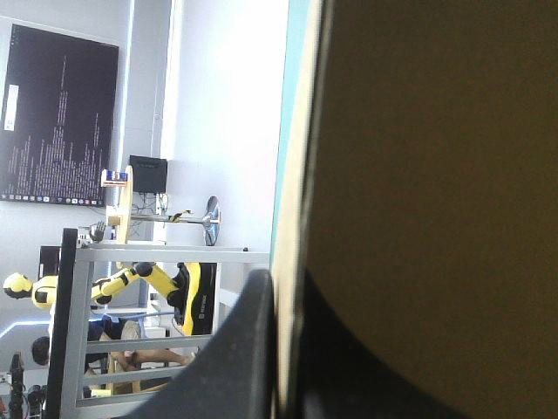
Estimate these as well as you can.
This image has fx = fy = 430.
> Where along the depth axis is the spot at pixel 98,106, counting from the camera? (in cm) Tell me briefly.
The distance from the camera to the spot at pixel 98,106 is 492.6 centimetres.
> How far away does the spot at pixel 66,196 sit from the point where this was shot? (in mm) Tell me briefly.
The spot at pixel 66,196 lies at roughly 4810 millimetres from the camera.
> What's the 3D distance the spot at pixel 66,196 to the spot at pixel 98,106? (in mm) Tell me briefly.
From the spot at pixel 66,196 to the spot at pixel 98,106 it is 1067 millimetres.
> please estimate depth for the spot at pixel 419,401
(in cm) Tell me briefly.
The spot at pixel 419,401 sits 6.2 centimetres from the camera.
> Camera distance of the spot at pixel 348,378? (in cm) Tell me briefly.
Relative to the camera, the spot at pixel 348,378 sits at a depth of 6.8 centimetres.
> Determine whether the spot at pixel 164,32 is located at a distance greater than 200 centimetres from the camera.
Yes.
